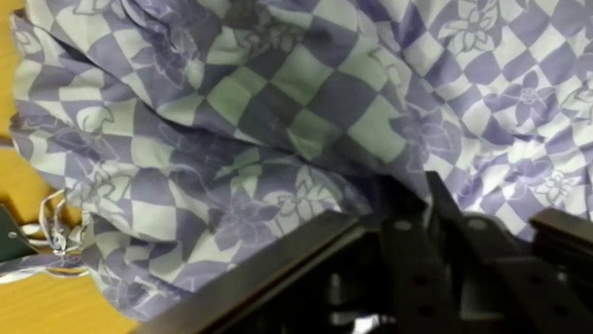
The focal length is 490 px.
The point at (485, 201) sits 21 cm from the camera.
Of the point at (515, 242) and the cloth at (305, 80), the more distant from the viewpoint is the cloth at (305, 80).
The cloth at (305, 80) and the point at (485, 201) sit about 10 cm from each other.
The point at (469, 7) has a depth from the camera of 19 cm.
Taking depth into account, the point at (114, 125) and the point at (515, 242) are 15 cm apart.
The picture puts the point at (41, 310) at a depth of 29 cm.
